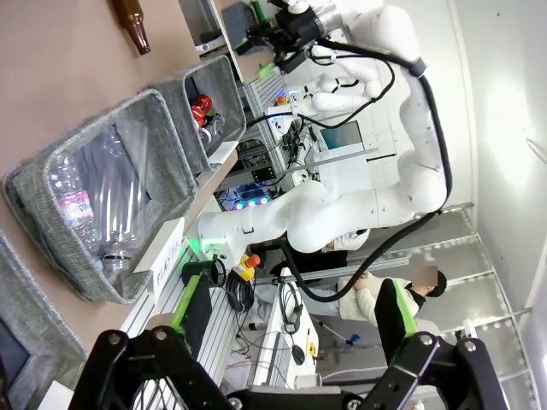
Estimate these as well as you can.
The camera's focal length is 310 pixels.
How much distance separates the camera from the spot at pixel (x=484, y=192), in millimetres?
Depth: 3222 mm.
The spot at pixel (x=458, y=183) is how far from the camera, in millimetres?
Somewhere near 3473 mm.
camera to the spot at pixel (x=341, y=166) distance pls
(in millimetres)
About 1854 mm from the camera.
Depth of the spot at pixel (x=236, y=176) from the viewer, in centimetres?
The camera is 212.2 cm from the spot at pixel (x=236, y=176).
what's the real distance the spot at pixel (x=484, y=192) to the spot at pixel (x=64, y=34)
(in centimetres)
Estimated: 411.1 cm.
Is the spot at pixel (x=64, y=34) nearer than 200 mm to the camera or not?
No.
